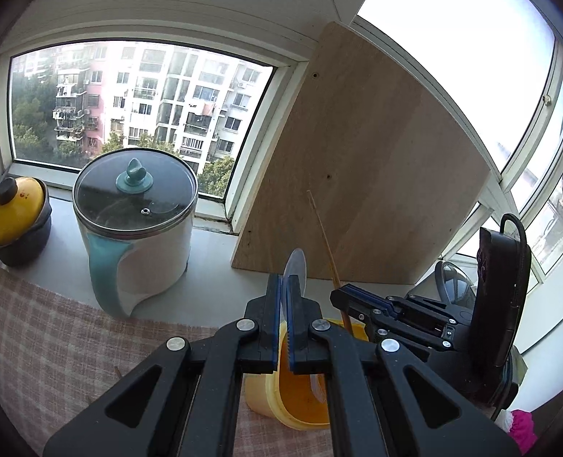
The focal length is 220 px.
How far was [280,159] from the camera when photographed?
0.921ft

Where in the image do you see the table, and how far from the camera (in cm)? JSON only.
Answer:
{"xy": [208, 278], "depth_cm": 34.8}

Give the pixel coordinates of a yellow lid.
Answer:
(17, 220)

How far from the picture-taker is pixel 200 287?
12.92 inches

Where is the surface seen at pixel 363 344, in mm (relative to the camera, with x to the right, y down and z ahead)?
(29, 42, 68)

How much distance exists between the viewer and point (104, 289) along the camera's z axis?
0.160 m

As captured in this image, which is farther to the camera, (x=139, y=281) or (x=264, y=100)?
(x=264, y=100)

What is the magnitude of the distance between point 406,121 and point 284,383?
42.6cm

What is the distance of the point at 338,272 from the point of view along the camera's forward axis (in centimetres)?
45.2

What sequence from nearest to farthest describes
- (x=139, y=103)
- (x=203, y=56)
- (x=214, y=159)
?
(x=203, y=56) < (x=139, y=103) < (x=214, y=159)

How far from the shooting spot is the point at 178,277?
0.299 meters

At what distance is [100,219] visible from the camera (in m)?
0.167

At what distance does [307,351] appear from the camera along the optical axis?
6.7cm

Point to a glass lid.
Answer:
(136, 227)

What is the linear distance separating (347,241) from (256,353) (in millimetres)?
355

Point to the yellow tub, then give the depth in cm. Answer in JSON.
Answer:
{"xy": [299, 405], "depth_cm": 24.4}

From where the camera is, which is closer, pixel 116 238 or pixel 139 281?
pixel 116 238

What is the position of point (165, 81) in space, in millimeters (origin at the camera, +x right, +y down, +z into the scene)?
(-187, -235, 265)

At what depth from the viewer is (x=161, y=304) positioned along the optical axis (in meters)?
0.278

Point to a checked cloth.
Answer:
(46,340)

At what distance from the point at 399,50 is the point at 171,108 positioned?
1.342ft

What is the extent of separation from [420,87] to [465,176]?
0.253 metres
